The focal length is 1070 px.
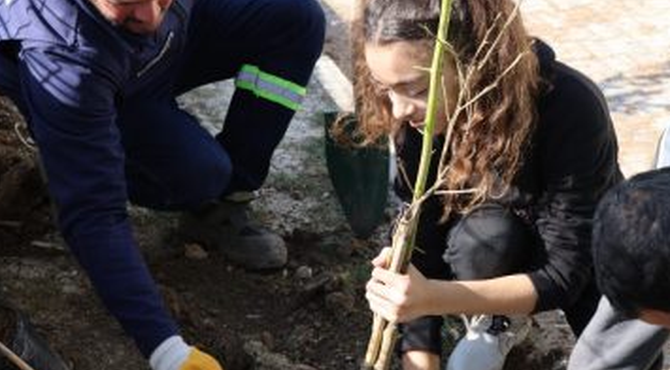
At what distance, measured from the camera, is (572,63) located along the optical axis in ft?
15.7

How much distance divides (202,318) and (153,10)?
2.83ft

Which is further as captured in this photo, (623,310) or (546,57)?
(546,57)

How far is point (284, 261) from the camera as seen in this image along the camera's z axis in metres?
3.11

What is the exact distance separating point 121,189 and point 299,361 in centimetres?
68

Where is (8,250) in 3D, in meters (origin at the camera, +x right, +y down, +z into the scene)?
(-0.89, 0.18, 3.03)

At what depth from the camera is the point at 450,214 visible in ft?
8.22

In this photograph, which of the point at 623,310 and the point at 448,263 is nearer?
the point at 623,310

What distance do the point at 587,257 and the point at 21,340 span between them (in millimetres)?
1220

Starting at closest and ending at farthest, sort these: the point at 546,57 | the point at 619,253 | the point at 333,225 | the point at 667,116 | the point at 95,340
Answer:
the point at 619,253, the point at 546,57, the point at 95,340, the point at 333,225, the point at 667,116

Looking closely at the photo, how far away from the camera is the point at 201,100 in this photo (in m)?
4.05

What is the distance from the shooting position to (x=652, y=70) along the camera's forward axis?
4689mm

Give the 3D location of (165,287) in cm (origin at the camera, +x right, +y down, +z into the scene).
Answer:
(-45, 27, 289)

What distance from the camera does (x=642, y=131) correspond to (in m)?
4.20

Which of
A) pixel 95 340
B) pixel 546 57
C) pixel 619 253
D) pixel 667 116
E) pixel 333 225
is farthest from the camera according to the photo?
pixel 667 116

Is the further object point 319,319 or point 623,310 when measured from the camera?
point 319,319

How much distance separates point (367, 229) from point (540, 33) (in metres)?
2.24

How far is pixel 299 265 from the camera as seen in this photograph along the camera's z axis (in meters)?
3.16

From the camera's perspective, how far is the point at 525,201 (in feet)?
7.81

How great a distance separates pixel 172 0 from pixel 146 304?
0.82m

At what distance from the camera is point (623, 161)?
3.99 metres

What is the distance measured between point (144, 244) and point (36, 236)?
11.7 inches

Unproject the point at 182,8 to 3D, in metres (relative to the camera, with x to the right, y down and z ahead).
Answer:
(-0.40, -0.46, 2.89)
